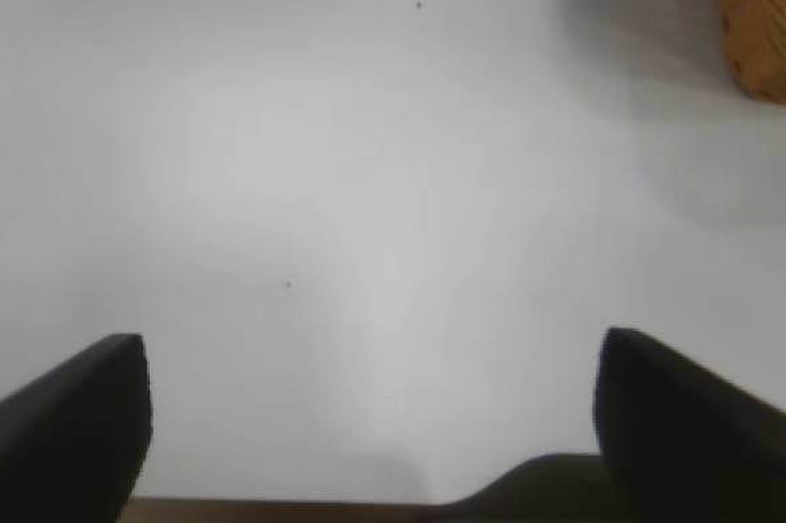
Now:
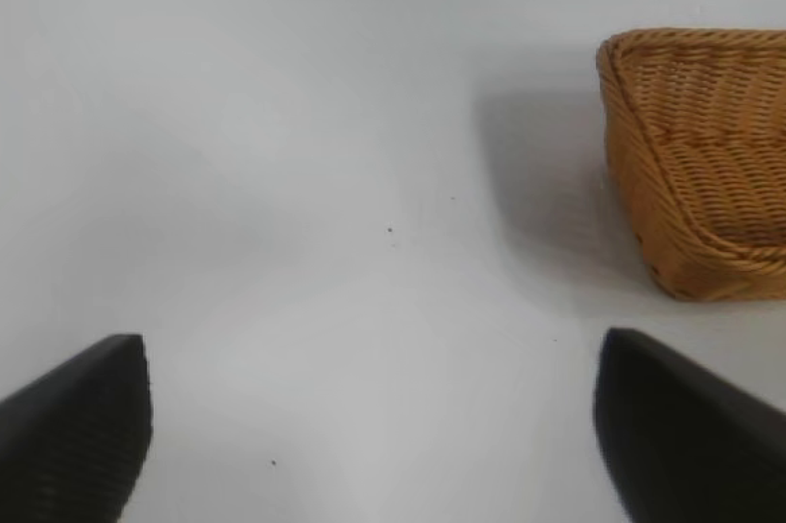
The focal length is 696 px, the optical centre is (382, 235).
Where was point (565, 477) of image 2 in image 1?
[594, 303]
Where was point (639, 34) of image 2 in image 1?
out of view
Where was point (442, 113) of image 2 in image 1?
out of view
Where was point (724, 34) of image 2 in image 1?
out of view
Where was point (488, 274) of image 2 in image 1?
[534, 63]
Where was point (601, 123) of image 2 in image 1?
out of view
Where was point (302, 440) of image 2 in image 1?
[315, 256]
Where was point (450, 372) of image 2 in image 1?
[480, 184]
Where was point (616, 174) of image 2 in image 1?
out of view
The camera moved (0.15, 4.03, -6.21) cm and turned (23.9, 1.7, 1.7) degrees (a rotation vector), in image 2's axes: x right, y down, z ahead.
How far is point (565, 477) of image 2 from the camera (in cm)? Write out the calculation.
In image 1: (594, 303)
Lens distortion: small
Without the rotation = (594, 303) rotated by (-23.9, -1.7, -1.7) degrees = (606, 619)
Disparity in y = 619 - 477 = 142 px
Pixels from centre = 619 - 235 = 384 px
Depth = (focal length × move down - pixels from centre × move ahead) / disparity = (696 × 4.03 - 384 × (-6.21)) / 142 = (2804.88 - (-2384.64)) / 142 = 5189.52 / 142 = 36.5 cm
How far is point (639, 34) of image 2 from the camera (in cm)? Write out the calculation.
In image 1: out of view, so can't triangulate
Depth ≈ 46.1 cm
